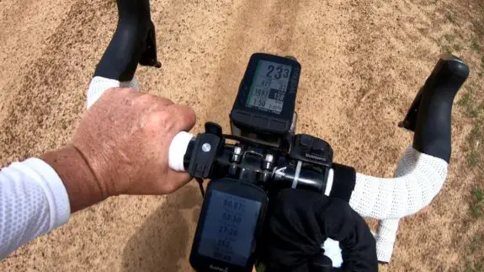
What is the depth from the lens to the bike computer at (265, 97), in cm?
38.4
